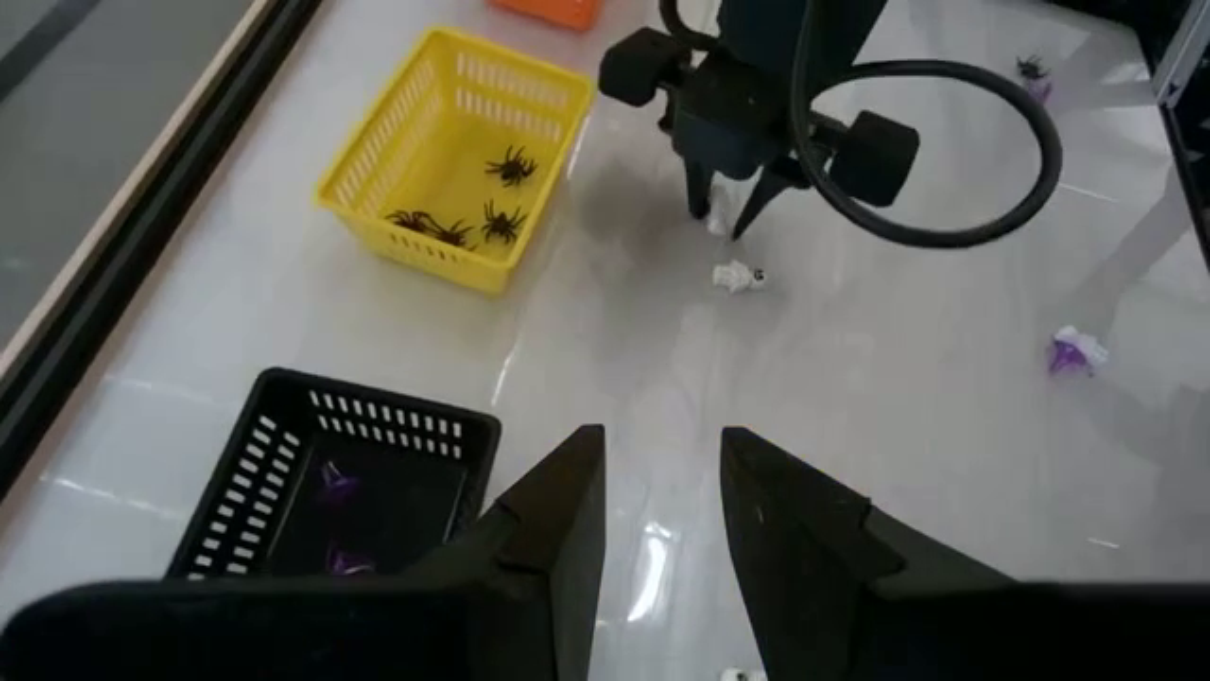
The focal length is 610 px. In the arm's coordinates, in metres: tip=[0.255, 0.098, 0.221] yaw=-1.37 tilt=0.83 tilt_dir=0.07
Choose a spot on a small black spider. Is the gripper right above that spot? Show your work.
Small black spider: pixel (518, 167)
Spot straight below the gripper: (571, 585)
Gap right in the picture ~ -0.043 m
Gap up in the picture ~ 0.258 m
Picture right, in the arm's axes = (cos(yaw), sin(yaw)) = (cos(-1.37), sin(-1.37)) = (0.199, -0.980)
Picture up, in the arm's axes = (-sin(yaw), cos(yaw)) = (0.980, 0.199)
Move = gap right * picture right + gap up * picture up = -0.043 * (0.199, -0.980) + 0.258 * (0.980, 0.199) = (0.244, 0.093) m
Target = tip + move = (0.255, 0.098) + (0.244, 0.093) = (0.499, 0.191) m
Length of the move = sqrt(0.244**2 + 0.093**2) = 0.261 m
Lined up (within 0.02 m)? 0.261 >= 0.02, so no
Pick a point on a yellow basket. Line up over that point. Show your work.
Yellow basket: pixel (477, 101)
Spot straight below the gripper: (571, 585)
Gap right in the picture ~ -0.074 m
Gap up in the picture ~ 0.299 m
Picture right, in the arm's axes = (cos(yaw), sin(yaw)) = (cos(-1.37), sin(-1.37)) = (0.199, -0.980)
Picture up, in the arm's axes = (-sin(yaw), cos(yaw)) = (0.980, 0.199)
Move = gap right * picture right + gap up * picture up = -0.074 * (0.199, -0.980) + 0.299 * (0.980, 0.199) = (0.278, 0.132) m
Target = tip + move = (0.255, 0.098) + (0.278, 0.132) = (0.533, 0.230) m
Length of the move = sqrt(0.278**2 + 0.132**2) = 0.308 m
Already lined up (within 0.02 m)? 0.308 >= 0.02, so no
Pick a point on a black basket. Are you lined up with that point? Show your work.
Black basket: pixel (346, 488)
Spot straight below the gripper: (571, 585)
Gap right in the picture ~ -0.116 m
Gap up in the picture ~ 0.043 m
Picture right, in the arm's axes = (cos(yaw), sin(yaw)) = (cos(-1.37), sin(-1.37)) = (0.199, -0.980)
Picture up, in the arm's axes = (-sin(yaw), cos(yaw)) = (0.980, 0.199)
Move = gap right * picture right + gap up * picture up = -0.116 * (0.199, -0.980) + 0.043 * (0.980, 0.199) = (0.019, 0.122) m
Target = tip + move = (0.255, 0.098) + (0.019, 0.122) = (0.274, 0.220) m
Length of the move = sqrt(0.019**2 + 0.122**2) = 0.123 m
Lined up (within 0.02 m)? 0.123 >= 0.02, so no
